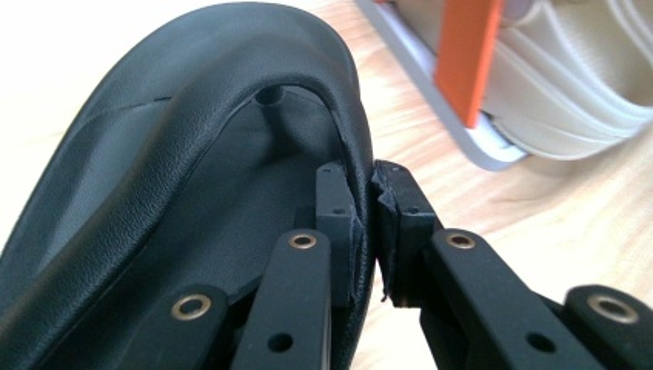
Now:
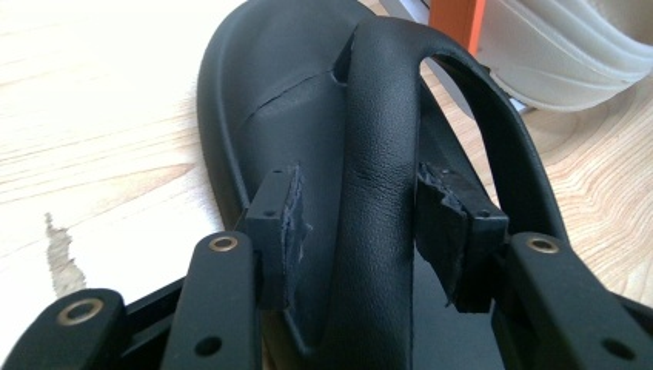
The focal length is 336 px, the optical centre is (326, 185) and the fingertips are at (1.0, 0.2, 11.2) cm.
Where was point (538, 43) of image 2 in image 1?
[539, 98]
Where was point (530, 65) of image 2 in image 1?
[531, 117]
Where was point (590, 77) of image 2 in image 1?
[586, 132]
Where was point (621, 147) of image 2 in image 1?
[616, 188]
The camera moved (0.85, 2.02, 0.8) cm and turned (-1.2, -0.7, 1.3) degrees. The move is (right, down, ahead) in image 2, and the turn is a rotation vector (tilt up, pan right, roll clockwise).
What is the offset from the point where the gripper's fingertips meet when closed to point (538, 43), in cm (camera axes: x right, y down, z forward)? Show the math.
In image 1: (539, 98)
Lens distortion: small
With the camera's turn undone = (539, 98) rotated by (1.2, 0.7, -1.3) degrees = (544, 85)
Parallax in y = 85 - 43 = 42 px
Pixels from centre = 85 - 185 = -100 px
Depth = (focal length × move down - pixels from centre × move ahead) / parallax = (336 × 2.02 - (-100) × 0.8) / 42 = (678.72 - (-80)) / 42 = 758.72 / 42 = 18.1 cm
Right of the camera ≈ 11.6 cm
Down from the camera ≈ -7.7 cm
Offset = (right, down, depth) - fingertips = (11.6, -7.7, 18.1) - (1.0, 0.2, 11.2) = (10.6, -7.9, 6.9) cm
Between the fingers? no
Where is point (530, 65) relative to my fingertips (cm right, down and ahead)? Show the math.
In image 1: (531, 117)
Lens distortion: small
With the camera's turn undone = (531, 117) rotated by (1.2, 0.7, -1.3) degrees = (536, 104)
Parallax in y = 104 - 65 = 39 px
Pixels from centre = 104 - 185 = -81 px
Depth = (focal length × move down - pixels from centre × move ahead) / parallax = (336 × 2.02 - (-81) × 0.8) / 39 = (678.72 - (-64.8)) / 39 = 743.52 / 39 = 19.1 cm
Right of the camera = (x - centre x) × depth / focal length = (530 - 326) × 19.1 / 336 = 11.6 cm
Down from the camera = (y - centre y) × depth / focal length = (65 - 185) × 19.1 / 336 = -6.8 cm
Offset = (right, down, depth) - fingertips = (11.6, -6.8, 19.1) - (1.0, 0.2, 11.2) = (10.6, -7.0, 7.9) cm
Between the fingers? no
